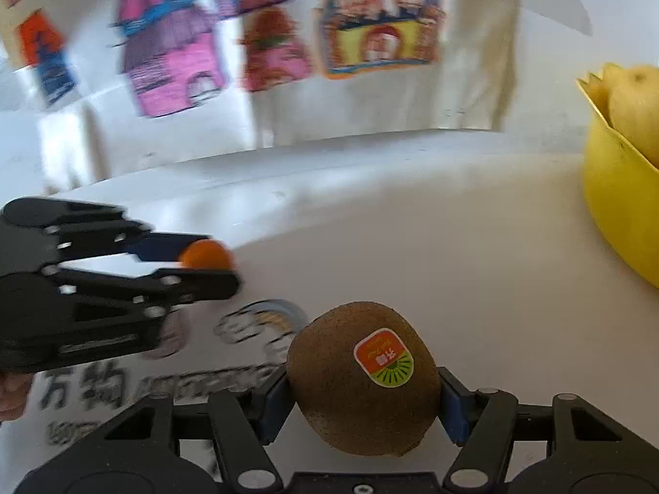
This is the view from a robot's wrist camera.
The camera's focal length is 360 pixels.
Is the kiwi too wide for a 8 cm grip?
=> No
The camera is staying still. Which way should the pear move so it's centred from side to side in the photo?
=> Left
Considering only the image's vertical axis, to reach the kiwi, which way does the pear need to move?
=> Down
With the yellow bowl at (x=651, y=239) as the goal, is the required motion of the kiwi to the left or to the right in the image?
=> Right
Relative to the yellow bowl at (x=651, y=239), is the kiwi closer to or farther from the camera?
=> Closer
